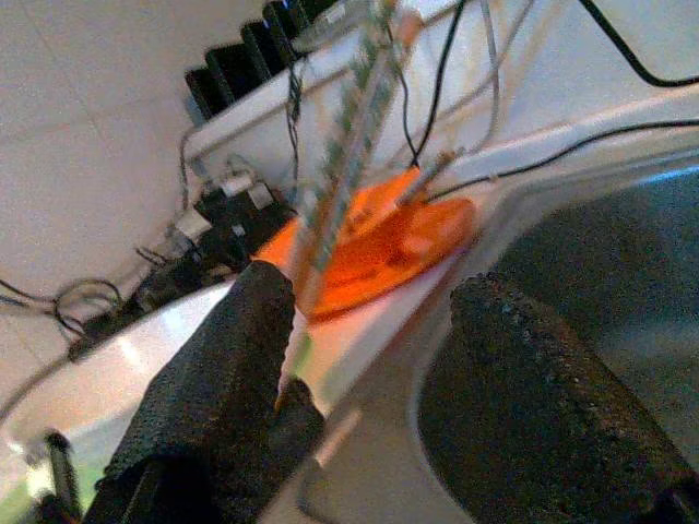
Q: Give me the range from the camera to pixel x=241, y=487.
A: About 6.2 cm
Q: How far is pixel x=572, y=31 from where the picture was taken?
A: About 42.6 cm
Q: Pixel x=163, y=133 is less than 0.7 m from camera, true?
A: No
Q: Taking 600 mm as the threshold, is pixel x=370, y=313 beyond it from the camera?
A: No
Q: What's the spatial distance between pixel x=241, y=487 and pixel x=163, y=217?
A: About 86.2 cm
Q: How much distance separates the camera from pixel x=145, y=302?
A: About 59.3 cm
